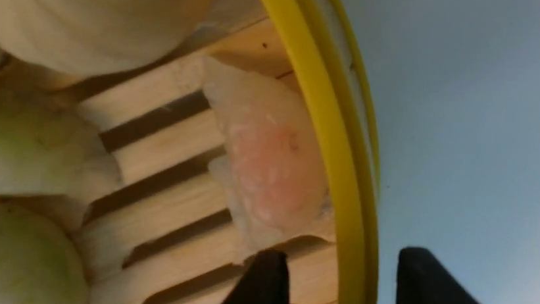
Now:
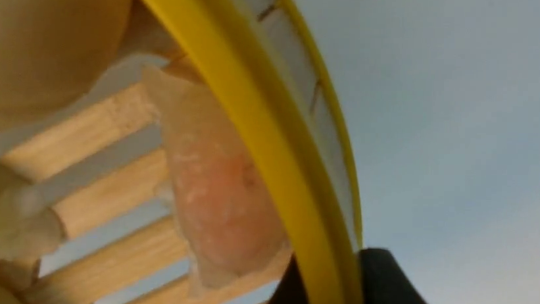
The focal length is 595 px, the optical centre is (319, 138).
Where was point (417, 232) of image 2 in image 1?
out of view
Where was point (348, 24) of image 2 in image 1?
out of view
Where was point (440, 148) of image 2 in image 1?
out of view
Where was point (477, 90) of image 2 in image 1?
out of view
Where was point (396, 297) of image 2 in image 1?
on the gripper
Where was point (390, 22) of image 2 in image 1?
out of view
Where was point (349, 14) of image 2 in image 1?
out of view
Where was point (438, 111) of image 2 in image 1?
out of view
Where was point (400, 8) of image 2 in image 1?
out of view
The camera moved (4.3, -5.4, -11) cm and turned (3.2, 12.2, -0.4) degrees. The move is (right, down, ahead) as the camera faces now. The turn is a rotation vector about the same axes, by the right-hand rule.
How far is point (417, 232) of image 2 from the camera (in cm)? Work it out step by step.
Match in image 1: out of view, so can't triangulate
Depth by eye ~ 28.2 cm
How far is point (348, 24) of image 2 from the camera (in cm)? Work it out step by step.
Match in image 1: out of view, so can't triangulate
Depth by eye ~ 25.8 cm
